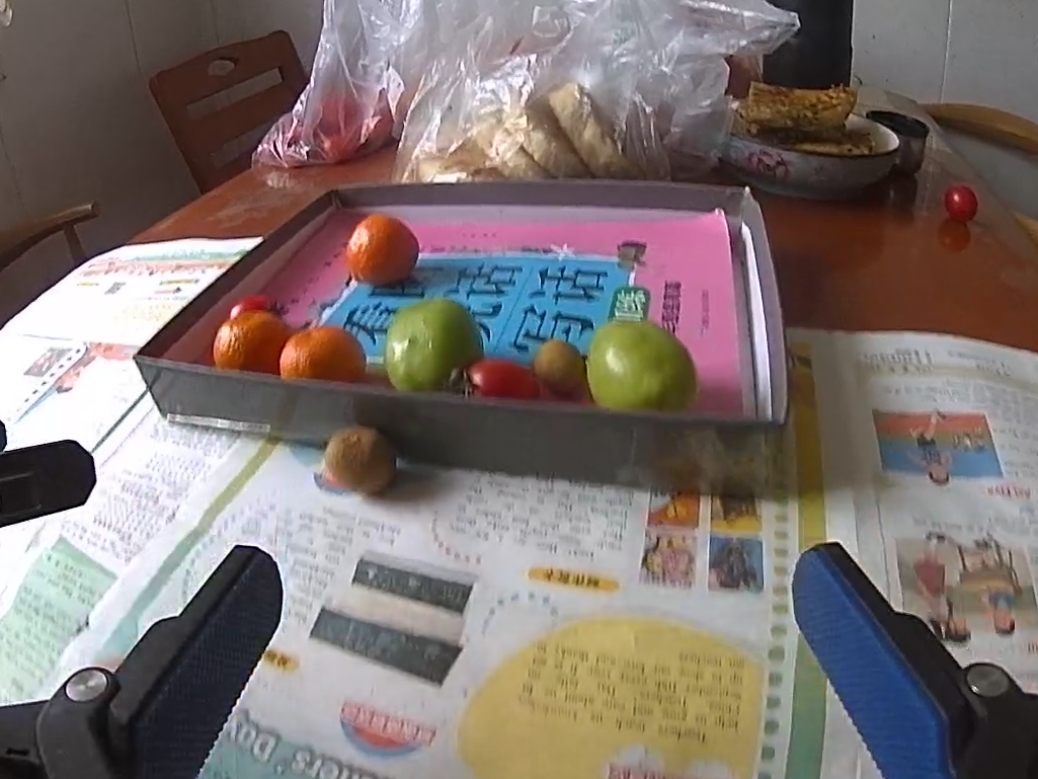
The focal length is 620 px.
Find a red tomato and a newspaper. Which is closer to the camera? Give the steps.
Red tomato: at (494, 377), depth ≈ 24.2 cm
Newspaper: at (534, 724), depth ≈ 16.1 cm
Comparison: 16.1 < 24.2
Closer to the camera: newspaper
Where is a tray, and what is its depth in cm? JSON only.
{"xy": [725, 450], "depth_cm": 21.3}
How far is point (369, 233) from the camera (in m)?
0.343
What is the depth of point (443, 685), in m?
0.173
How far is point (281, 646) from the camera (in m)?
0.183
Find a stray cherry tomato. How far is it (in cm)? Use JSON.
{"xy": [961, 203], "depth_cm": 42.3}
